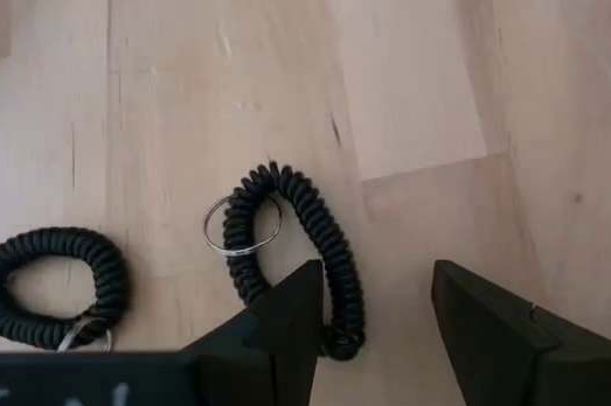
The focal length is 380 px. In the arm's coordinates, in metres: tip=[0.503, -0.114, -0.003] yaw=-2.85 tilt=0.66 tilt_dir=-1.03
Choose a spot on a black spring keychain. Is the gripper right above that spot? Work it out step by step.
Black spring keychain: at (269, 181)
Going straight down, the gripper lands at: (381, 279)
Gap right in the picture ≈ -0.032 m
Gap up in the picture ≈ 0.029 m
Picture right, in the arm's axes = (cos(yaw), sin(yaw)) = (cos(-2.85), sin(-2.85)) = (-0.958, -0.287)
Picture up, in the arm's axes = (-sin(yaw), cos(yaw)) = (0.287, -0.958)
Move = gap right · picture right + gap up · picture up = -0.032 · (-0.958, -0.287) + 0.029 · (0.287, -0.958) = (0.039, -0.019) m
New position = tip + move = (0.503, -0.114) + (0.039, -0.019) = (0.542, -0.133) m
Distance to move = √(0.039² + (-0.019)²) = 0.043 m
Lined up (within 0.02 m)? 0.043 ≥ 0.02, so no
